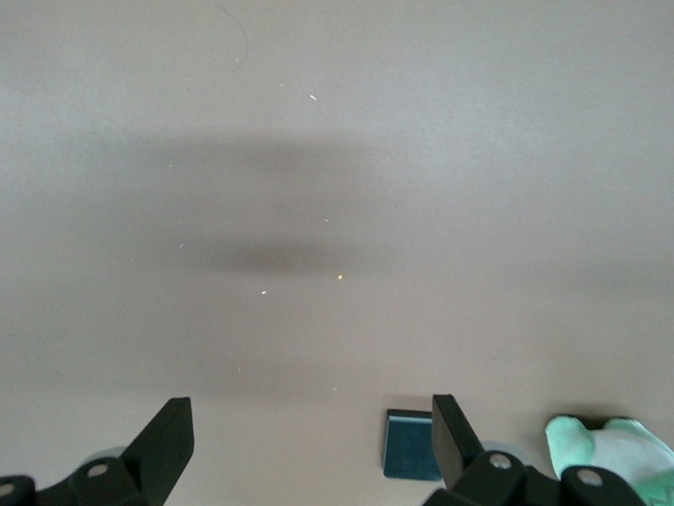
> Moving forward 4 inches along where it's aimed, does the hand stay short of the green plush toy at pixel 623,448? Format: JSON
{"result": true}
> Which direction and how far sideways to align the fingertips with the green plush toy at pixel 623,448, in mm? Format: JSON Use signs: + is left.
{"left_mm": -288}
